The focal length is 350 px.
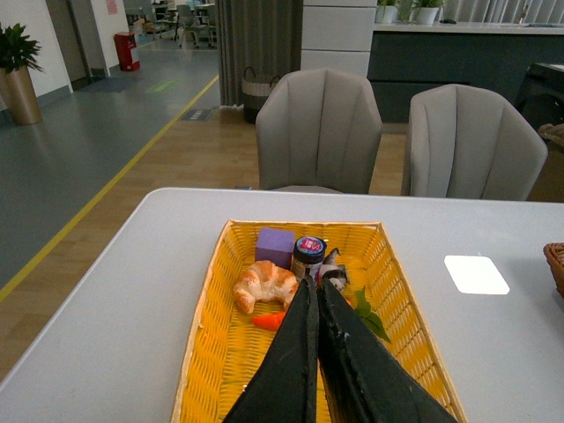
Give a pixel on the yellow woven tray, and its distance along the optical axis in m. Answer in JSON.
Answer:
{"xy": [212, 345], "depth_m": 0.436}

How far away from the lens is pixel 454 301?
0.557 m

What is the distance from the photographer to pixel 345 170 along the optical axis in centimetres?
122.4

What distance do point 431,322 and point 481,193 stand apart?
79.7 centimetres

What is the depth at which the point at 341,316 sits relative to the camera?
8.0cm

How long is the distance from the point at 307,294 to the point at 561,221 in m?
0.919

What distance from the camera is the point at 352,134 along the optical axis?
1.156 metres

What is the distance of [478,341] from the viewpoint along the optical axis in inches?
19.35

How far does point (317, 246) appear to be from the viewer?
526 mm

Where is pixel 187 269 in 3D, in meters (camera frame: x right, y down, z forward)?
(-0.166, 0.093, 0.619)

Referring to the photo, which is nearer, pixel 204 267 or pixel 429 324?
pixel 429 324

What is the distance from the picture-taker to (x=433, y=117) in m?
1.050

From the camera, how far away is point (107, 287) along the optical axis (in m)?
0.579

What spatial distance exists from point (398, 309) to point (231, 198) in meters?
0.486

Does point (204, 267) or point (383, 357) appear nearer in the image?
point (383, 357)

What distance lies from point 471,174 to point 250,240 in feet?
2.740

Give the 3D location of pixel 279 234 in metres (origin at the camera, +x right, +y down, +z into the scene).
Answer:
(-0.003, 0.030, 0.578)

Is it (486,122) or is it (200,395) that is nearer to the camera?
(200,395)
